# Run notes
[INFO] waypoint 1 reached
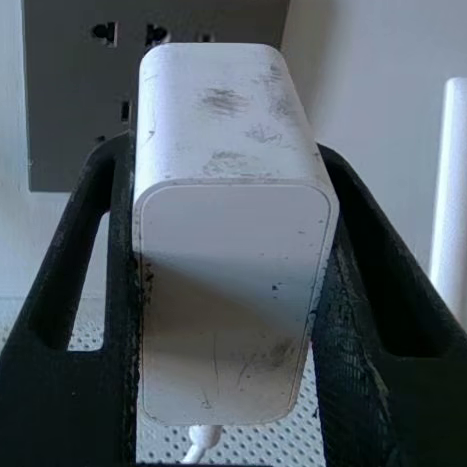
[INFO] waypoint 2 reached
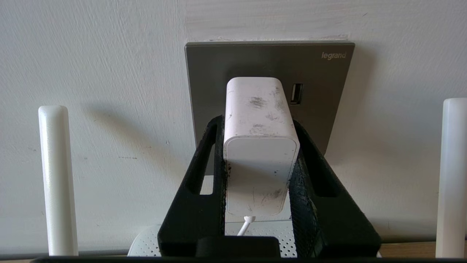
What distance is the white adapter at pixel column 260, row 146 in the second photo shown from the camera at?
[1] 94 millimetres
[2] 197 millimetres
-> 1
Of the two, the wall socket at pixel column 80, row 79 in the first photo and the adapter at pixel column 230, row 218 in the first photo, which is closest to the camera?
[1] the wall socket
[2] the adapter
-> 2
